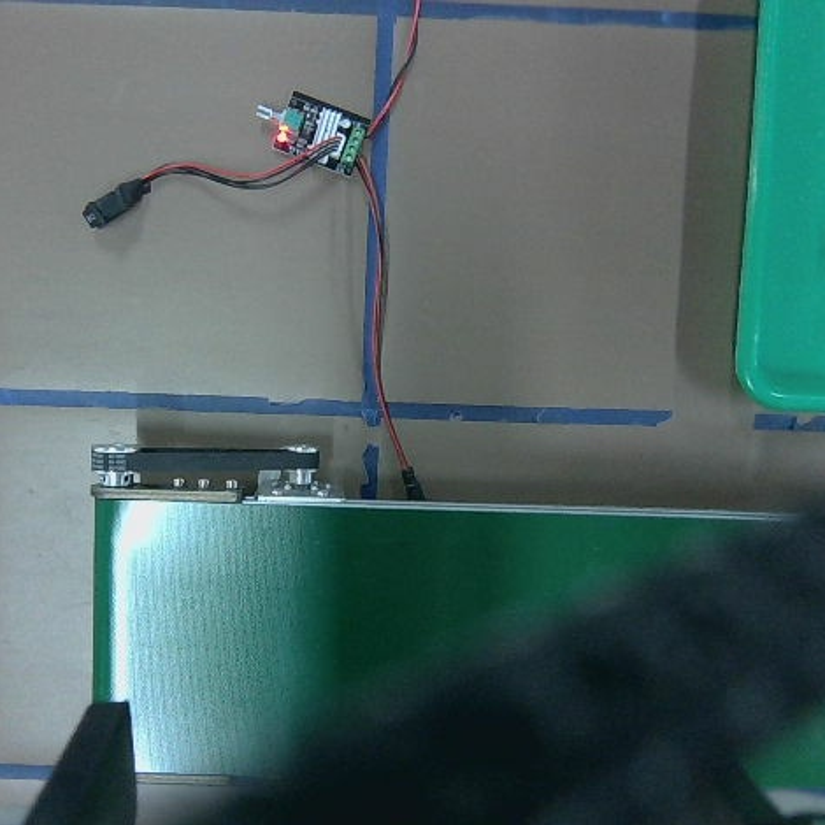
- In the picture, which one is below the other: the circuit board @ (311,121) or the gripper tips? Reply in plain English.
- The gripper tips appear below the circuit board @ (311,121) in the picture.
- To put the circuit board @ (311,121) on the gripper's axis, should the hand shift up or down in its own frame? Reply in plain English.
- In gripper coordinates, the vertical direction toward the circuit board @ (311,121) is up.
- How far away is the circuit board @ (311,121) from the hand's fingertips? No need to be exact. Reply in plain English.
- The separation between the fingertips and the circuit board measures 398 millimeters.
